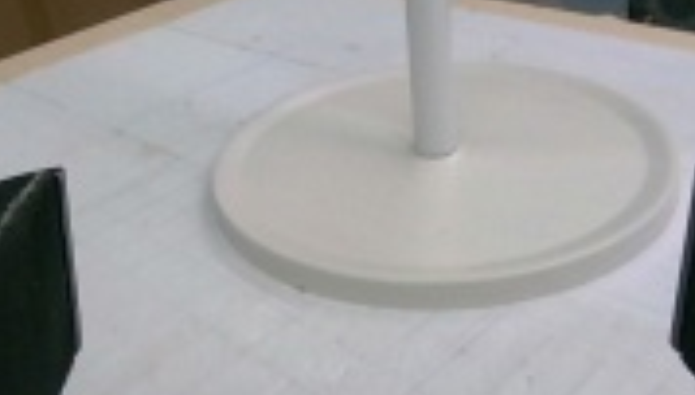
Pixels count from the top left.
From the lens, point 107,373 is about 29.7 centimeters away.
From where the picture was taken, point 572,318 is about 30.1 centimeters away.
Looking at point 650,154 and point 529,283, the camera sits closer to point 529,283.
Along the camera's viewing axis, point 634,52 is 49.9 centimeters out.
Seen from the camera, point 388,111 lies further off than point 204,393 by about 15.2 centimeters.
